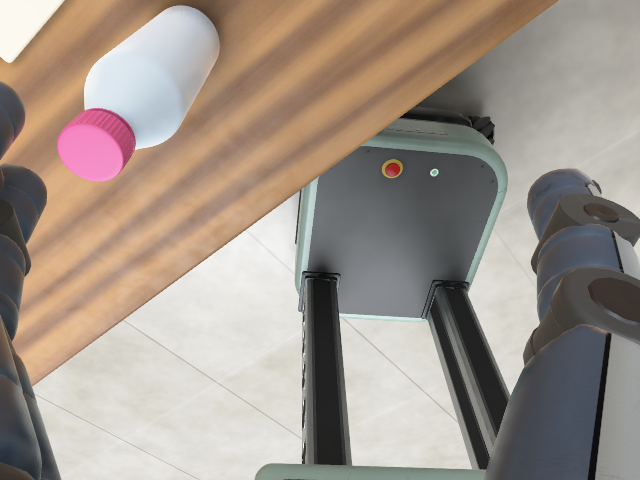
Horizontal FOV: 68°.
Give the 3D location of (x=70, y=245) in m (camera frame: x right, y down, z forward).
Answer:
(-0.294, 0.006, 0.557)

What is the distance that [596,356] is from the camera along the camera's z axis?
0.070 metres

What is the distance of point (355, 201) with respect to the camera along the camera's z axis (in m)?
1.115

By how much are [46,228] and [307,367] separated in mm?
603

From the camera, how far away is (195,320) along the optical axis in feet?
5.522

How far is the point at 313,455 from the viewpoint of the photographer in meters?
0.832

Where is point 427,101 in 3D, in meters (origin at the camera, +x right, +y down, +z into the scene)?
(0.284, -0.365, 1.246)

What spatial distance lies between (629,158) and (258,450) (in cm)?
186.6

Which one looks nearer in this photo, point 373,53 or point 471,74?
point 373,53

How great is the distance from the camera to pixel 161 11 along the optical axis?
41.6cm

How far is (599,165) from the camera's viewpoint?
1371mm

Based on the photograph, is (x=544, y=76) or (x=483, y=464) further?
(x=544, y=76)

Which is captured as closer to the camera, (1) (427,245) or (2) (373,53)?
(2) (373,53)

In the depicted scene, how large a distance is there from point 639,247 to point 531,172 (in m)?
0.515

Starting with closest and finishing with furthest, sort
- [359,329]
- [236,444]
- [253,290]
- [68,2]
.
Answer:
[68,2], [253,290], [359,329], [236,444]

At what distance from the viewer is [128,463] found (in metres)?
2.204

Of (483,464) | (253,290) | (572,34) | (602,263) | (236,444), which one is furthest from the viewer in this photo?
(236,444)

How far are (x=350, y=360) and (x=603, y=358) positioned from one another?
181.9cm

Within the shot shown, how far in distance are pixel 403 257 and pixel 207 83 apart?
0.851 m

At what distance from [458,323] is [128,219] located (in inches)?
33.65

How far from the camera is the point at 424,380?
6.281 feet

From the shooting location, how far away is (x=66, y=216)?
1.752 ft

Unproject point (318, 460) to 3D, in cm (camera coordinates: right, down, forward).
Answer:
(-0.3, 38.5, 82.5)
